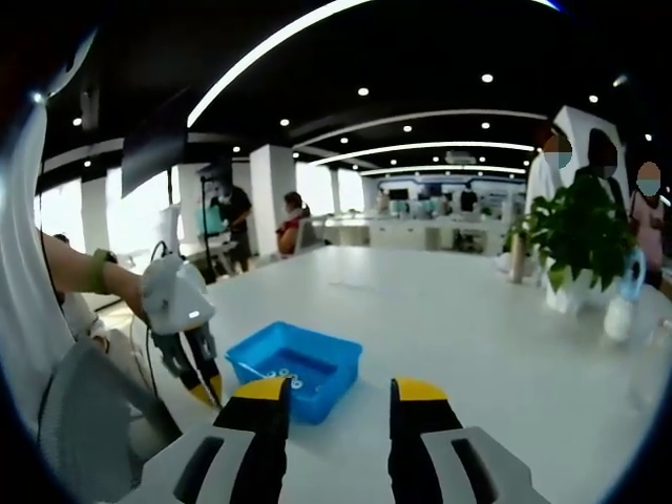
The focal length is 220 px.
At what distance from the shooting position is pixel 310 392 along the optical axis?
26.9cm

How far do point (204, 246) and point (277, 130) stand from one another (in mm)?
2465

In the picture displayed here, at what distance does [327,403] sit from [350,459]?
76mm

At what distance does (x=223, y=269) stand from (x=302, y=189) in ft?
10.772

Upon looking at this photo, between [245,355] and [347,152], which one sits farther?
[347,152]

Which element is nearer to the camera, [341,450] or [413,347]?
[341,450]

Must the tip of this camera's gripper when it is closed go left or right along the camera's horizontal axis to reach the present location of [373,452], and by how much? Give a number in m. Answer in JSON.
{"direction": "right", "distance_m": 0.032}

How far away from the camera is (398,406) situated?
0.075 meters

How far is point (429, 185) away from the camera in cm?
488.6

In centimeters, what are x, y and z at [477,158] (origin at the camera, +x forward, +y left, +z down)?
(408.4, -333.1, -268.9)

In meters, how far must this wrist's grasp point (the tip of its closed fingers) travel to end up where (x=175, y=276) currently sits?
0.173

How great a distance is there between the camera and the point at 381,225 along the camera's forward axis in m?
2.712

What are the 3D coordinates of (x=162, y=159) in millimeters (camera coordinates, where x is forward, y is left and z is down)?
(598, 706, -445)

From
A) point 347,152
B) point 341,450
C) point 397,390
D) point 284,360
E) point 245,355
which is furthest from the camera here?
point 347,152

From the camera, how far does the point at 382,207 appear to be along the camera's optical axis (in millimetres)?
5070

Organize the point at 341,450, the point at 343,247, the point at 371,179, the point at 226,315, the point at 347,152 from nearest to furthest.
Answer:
the point at 341,450
the point at 226,315
the point at 343,247
the point at 347,152
the point at 371,179

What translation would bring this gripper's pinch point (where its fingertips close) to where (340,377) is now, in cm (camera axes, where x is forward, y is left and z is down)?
(12.1, 0.1, 6.8)

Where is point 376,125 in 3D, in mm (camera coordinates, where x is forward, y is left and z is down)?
(3362, -685, -2606)

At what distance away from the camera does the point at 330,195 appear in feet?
18.190

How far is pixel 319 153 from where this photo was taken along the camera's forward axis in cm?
459.9

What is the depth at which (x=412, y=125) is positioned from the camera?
332.1 centimetres

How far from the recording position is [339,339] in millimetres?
304

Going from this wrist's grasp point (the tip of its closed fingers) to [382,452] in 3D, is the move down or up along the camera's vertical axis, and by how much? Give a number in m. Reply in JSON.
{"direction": "down", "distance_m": 0.128}

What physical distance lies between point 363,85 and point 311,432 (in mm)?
3241

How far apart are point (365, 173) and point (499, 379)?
568.6 centimetres

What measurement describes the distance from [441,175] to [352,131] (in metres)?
2.522

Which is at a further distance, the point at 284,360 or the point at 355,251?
the point at 355,251
